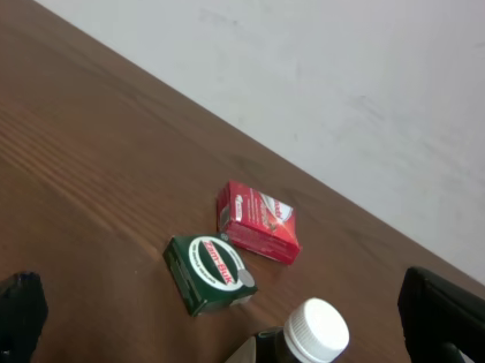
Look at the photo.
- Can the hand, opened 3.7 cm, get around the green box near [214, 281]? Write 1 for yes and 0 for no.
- 0
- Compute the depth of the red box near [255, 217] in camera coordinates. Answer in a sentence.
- The camera sees the red box near [255, 217] at a depth of 38.5 cm.
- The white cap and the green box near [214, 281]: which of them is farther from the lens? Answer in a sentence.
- Between the white cap and the green box near [214, 281], the more distant from the lens is the green box.
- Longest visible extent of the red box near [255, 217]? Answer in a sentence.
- At full length, the red box near [255, 217] measures close to 9.4 cm.
